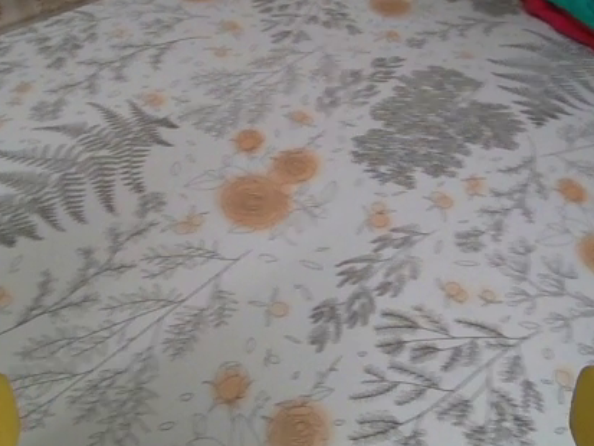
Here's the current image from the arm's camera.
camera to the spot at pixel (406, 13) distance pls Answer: The distance from the camera to the spot at pixel (406, 13) is 20.2 in.
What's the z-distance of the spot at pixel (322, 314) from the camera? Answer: From the viewpoint of this photo, the spot at pixel (322, 314) is 11.8 in away.
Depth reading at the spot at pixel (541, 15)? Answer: The range from the camera to the spot at pixel (541, 15) is 20.6 in.
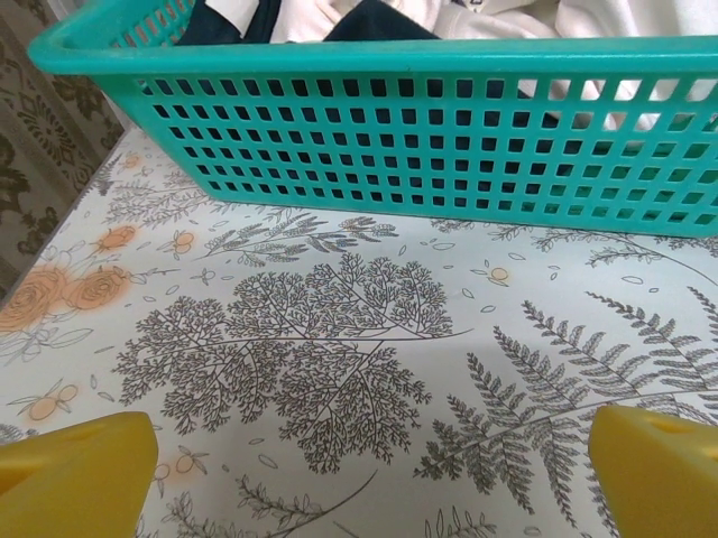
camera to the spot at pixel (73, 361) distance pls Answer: The distance from the camera to the spot at pixel (73, 361) is 8.1 in.
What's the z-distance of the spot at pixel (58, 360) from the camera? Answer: From the viewpoint of this photo, the spot at pixel (58, 360) is 8.2 in away.
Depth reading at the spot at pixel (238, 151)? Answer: The range from the camera to the spot at pixel (238, 151) is 8.5 in.
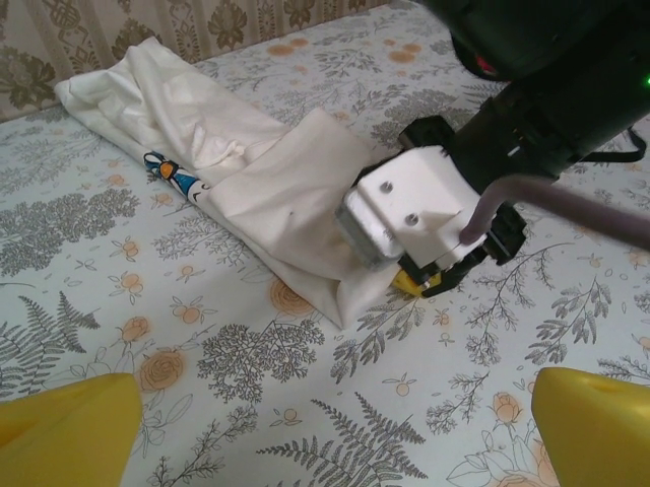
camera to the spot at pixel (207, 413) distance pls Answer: The distance from the camera to the spot at pixel (207, 413) is 9.5 in.
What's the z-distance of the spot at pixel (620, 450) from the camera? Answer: From the viewpoint of this photo, the spot at pixel (620, 450) is 2.7 in away.
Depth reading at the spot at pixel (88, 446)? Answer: The range from the camera to the spot at pixel (88, 446) is 3.0 in.
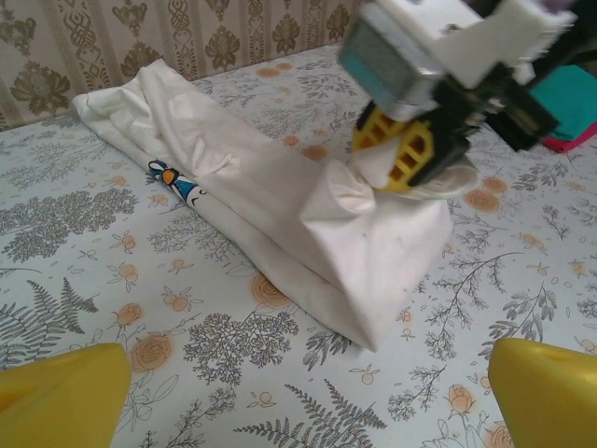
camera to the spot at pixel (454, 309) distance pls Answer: The distance from the camera to the spot at pixel (454, 309) is 12.0 in.
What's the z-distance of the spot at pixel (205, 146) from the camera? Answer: From the viewpoint of this photo, the spot at pixel (205, 146) is 17.2 in away.
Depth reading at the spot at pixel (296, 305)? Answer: The range from the camera to the spot at pixel (296, 305) is 11.7 in.
